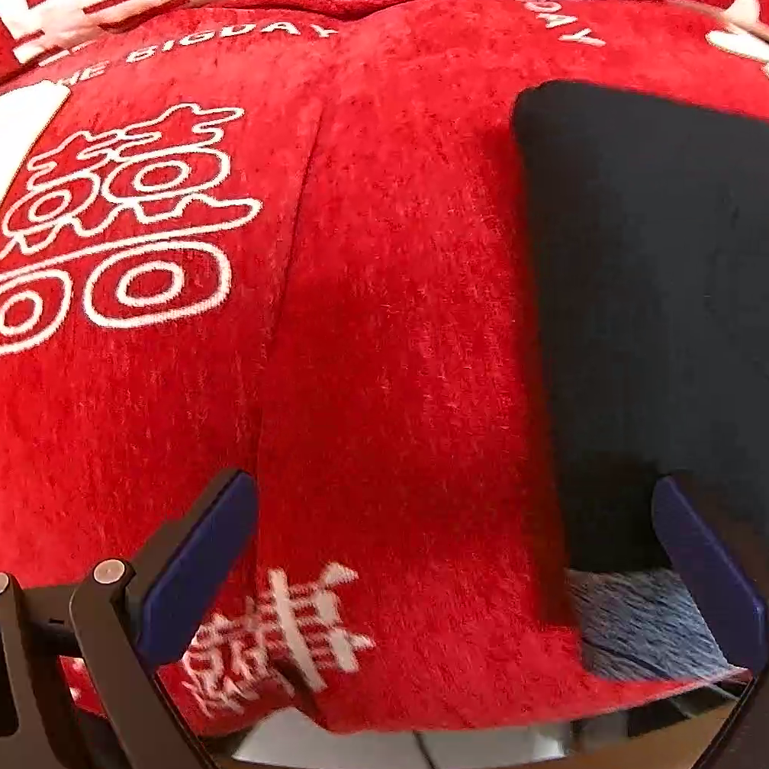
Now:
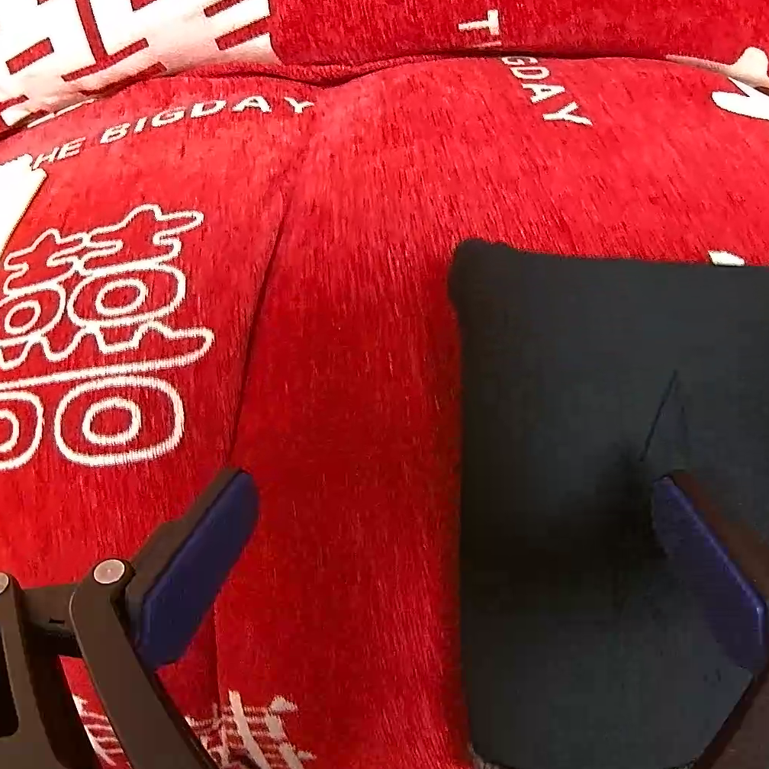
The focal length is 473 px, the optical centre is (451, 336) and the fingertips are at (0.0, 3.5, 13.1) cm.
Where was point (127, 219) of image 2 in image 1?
[164, 114]
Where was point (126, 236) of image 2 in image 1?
[164, 128]
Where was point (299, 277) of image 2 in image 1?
[347, 152]
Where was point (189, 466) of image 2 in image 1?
[236, 321]
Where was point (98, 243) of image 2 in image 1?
[134, 136]
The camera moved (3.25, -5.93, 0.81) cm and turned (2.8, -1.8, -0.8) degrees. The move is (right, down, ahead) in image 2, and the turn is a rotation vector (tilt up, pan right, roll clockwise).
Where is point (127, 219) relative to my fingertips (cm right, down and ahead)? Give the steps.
In image 1: (164, 114)
Lens distortion: too large to triangulate
Estimated depth ≈ 25.0 cm
Right of the camera ≈ -21.3 cm
Down from the camera ≈ -7.7 cm
Offset = (right, down, depth) − fingertips = (-21.3, -7.7, 25.0) − (0.0, 3.5, 13.1) = (-21.3, -11.2, 11.9) cm
Between the fingers? no
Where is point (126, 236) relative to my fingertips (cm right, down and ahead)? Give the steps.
In image 1: (164, 128)
Lens distortion: too large to triangulate
Estimated depth ≈ 24.2 cm
Right of the camera ≈ -20.5 cm
Down from the camera ≈ -6.3 cm
Offset = (right, down, depth) − fingertips = (-20.5, -6.3, 24.2) − (0.0, 3.5, 13.1) = (-20.5, -9.8, 11.1) cm
Between the fingers? no
